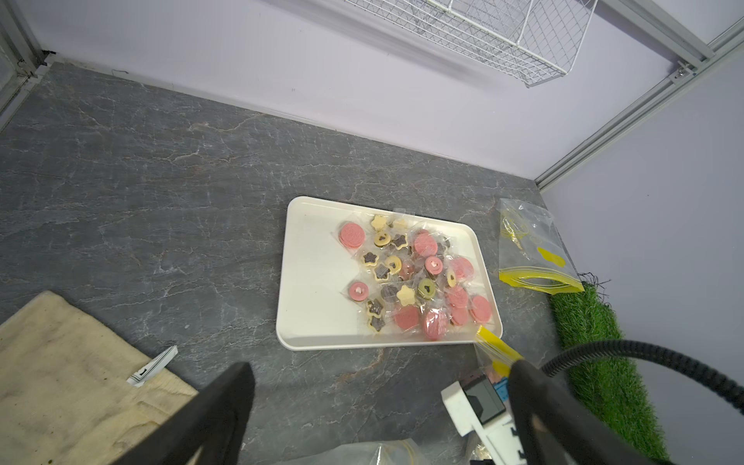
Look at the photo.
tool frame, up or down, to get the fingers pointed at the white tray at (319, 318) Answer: down
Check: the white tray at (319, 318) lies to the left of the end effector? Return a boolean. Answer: true
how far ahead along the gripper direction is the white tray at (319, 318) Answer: 221 millimeters
